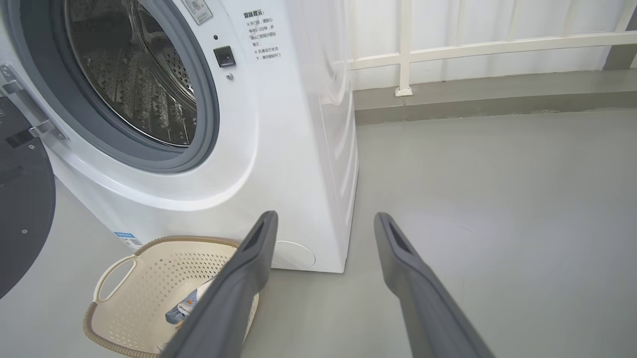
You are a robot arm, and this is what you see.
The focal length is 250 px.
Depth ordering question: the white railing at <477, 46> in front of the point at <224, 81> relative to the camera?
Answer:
no
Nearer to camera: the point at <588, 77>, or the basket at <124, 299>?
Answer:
basket at <124, 299>
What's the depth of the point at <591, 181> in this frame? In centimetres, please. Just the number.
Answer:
58.0
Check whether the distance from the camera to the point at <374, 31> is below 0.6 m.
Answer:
no
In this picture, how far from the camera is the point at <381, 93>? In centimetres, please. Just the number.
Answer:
107.5
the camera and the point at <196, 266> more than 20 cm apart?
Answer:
yes
